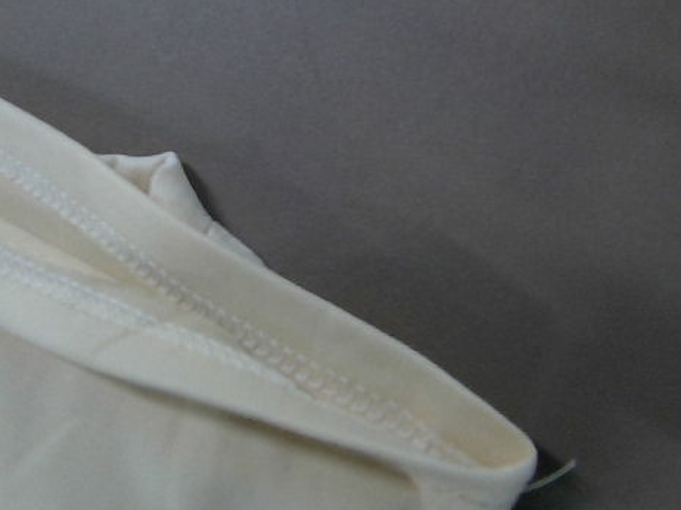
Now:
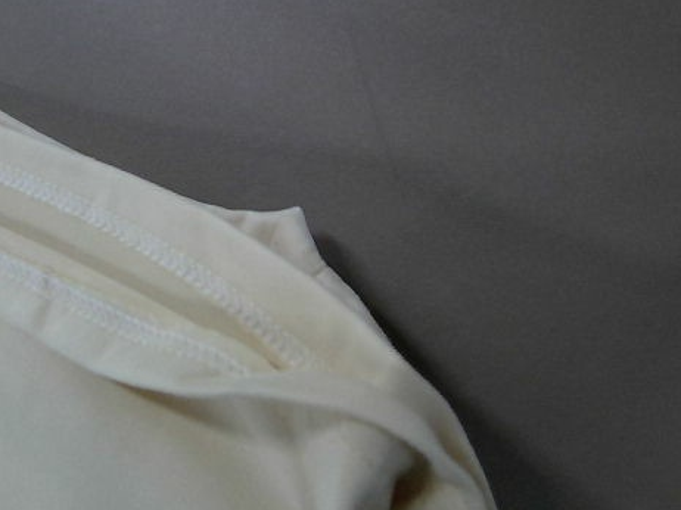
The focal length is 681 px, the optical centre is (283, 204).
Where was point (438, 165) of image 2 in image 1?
[371, 92]
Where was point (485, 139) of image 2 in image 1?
[429, 60]
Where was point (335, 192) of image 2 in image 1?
[250, 122]
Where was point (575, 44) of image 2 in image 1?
out of view
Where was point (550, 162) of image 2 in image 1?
[505, 90]
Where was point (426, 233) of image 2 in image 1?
[353, 174]
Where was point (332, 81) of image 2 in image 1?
out of view
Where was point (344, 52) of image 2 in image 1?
out of view
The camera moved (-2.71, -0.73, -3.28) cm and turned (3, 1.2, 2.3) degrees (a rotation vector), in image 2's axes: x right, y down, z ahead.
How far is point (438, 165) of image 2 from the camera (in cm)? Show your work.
Same point in image 1: (371, 92)
Lens distortion: small
With the camera's turn undone = (371, 92) rotated by (-3, -1.2, -2.3) degrees = (352, 125)
Parallax in x = 352 - 438 = -86 px
Pixels from centre = 352 - 283 = 69 px
Depth = (focal length · move right - pixels from centre · move ahead) / parallax = (681 · (-2.71) - 69 · (-3.28)) / (-86) = (-1845.51 - (-226.32)) / (-86) = -1619.19 / (-86) = 18.8 cm
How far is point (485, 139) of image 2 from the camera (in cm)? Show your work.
Same point in image 1: (429, 60)
Lens distortion: small
With the camera's turn undone = (429, 60) rotated by (-3, -1.2, -2.3) degrees = (408, 92)
Parallax in x = 408 - 485 = -77 px
Pixels from centre = 408 - 283 = 125 px
Depth = (focal length · move right - pixels from centre · move ahead) / parallax = (681 · (-2.71) - 125 · (-3.28)) / (-77) = (-1845.51 - (-410)) / (-77) = -1435.51 / (-77) = 18.6 cm
